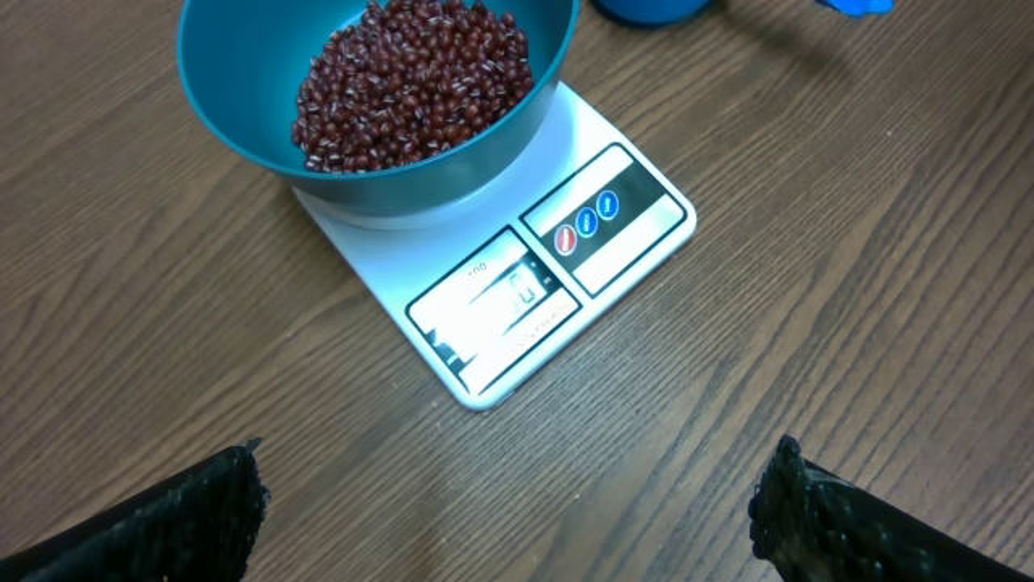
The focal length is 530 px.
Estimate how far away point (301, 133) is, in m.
0.258
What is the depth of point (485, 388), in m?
0.242
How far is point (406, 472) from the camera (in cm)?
24.7
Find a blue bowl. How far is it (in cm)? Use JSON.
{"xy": [249, 41], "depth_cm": 24.9}
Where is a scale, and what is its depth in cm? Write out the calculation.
Location: (493, 272)
Opposite edges: (385, 307), (612, 126)
Span in pixels = √((612 − 385)² + (307 − 126)²) = 290 px
Physical span ≈ 15.0 cm
Depth = focal length × physical span ÷ span in pixels = 530 × 15.0 ÷ 290 = 27.4 cm
